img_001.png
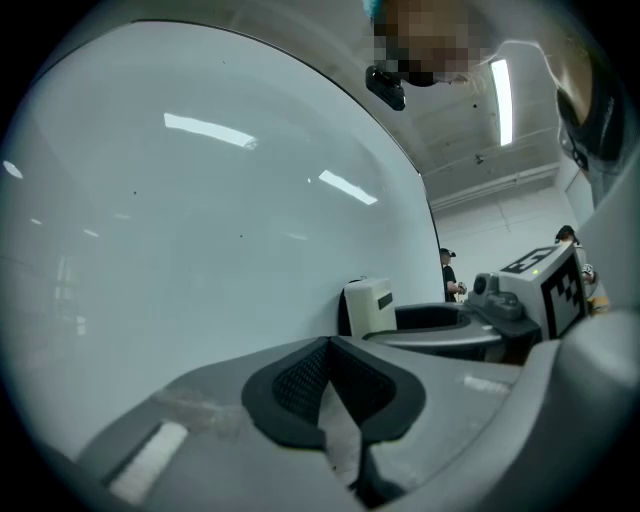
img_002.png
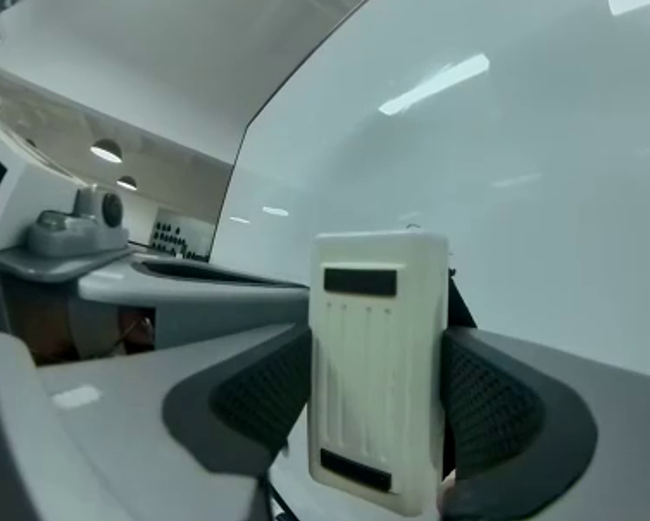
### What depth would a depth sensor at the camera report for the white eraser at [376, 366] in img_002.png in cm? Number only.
8.9

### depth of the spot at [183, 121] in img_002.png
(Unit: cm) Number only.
268.7

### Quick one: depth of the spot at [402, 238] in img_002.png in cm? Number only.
8.5

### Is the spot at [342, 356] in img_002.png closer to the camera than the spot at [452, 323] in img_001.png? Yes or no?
Yes.

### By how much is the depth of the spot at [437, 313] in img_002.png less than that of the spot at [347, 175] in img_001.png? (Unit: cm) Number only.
13.3

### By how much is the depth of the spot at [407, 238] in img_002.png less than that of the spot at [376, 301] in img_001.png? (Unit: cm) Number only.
3.5

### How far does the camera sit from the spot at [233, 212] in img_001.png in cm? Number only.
11.0

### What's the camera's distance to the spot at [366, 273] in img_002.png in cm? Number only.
9.4

